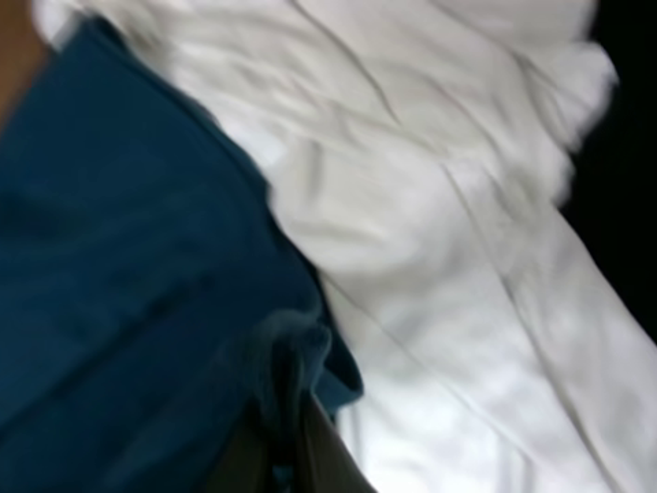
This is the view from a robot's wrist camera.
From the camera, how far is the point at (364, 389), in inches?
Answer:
8.5 inches
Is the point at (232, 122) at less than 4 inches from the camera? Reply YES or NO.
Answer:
NO
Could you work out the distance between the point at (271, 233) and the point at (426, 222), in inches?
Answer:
3.0 inches
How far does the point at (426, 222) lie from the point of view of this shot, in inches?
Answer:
8.5 inches
